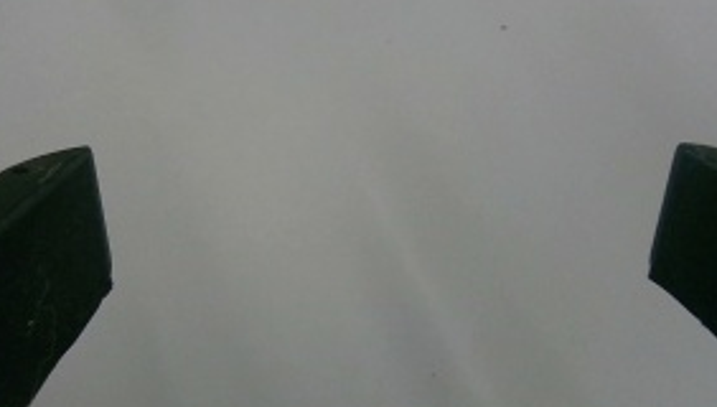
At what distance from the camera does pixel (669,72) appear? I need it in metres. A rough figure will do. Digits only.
0.23
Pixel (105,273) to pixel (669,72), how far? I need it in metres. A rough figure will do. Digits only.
0.23
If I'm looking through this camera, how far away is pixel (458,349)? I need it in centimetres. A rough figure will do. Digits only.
20
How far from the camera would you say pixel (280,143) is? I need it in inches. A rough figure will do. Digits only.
9
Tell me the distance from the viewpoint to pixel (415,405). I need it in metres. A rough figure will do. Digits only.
0.19
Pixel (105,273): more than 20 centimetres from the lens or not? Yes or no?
no
